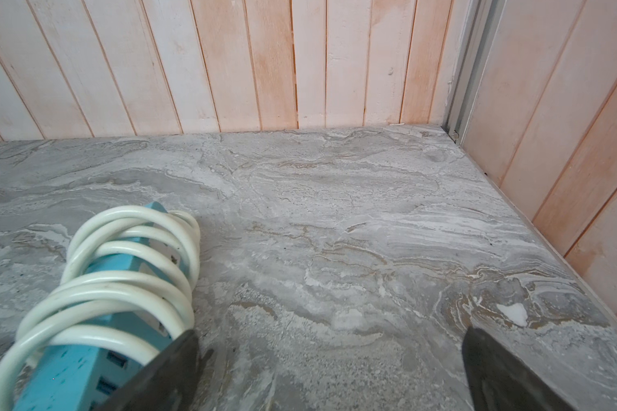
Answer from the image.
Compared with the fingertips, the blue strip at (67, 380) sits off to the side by 11.6 centimetres to the left.
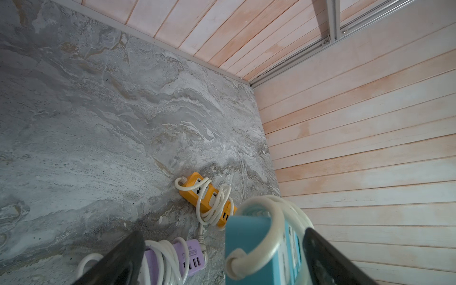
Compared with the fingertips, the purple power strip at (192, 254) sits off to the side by 5.6 centimetres to the left.
